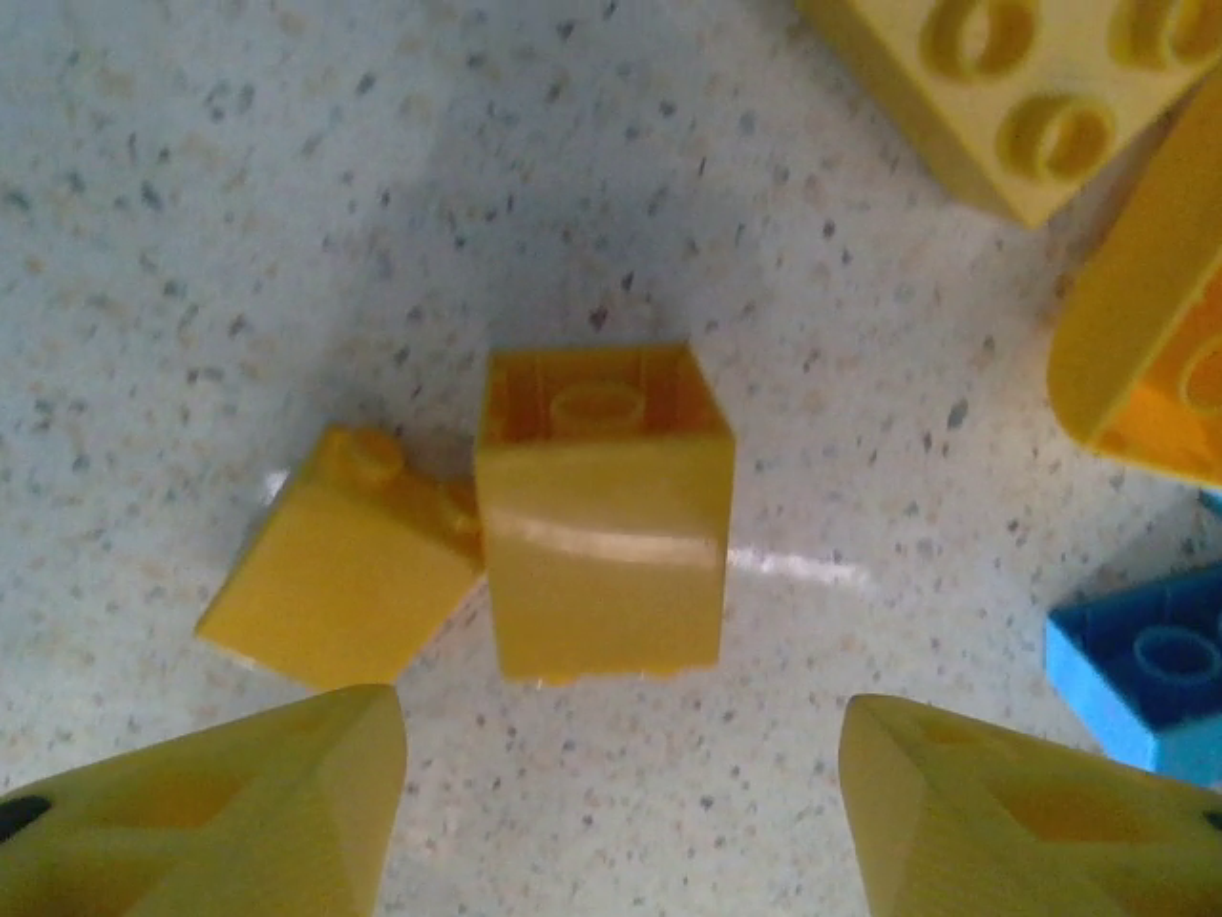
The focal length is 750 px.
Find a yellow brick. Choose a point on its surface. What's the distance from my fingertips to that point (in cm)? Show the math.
Where the fingertips would meet: pixel (620, 730), depth ≈ 9.3 cm
Yellow brick: pixel (363, 558), depth ≈ 11.3 cm
Ahead = object depth - fingertip depth = 11.3 - 9.3 = 2.0 cm
Right of the fingertips ≈ -3.9 cm
Down from the fingertips ≈ -1.9 cm
Straight-line distance = √(ahead² + right² + down²) = √(2.0² + (-3.9)² + (-1.9)²) = 4.8 cm
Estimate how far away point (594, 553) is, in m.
0.096
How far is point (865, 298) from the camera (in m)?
0.115
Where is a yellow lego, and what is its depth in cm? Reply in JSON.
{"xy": [604, 449], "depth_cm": 8.9}
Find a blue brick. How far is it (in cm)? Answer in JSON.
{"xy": [1131, 658], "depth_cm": 14.0}
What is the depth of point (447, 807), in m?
0.165
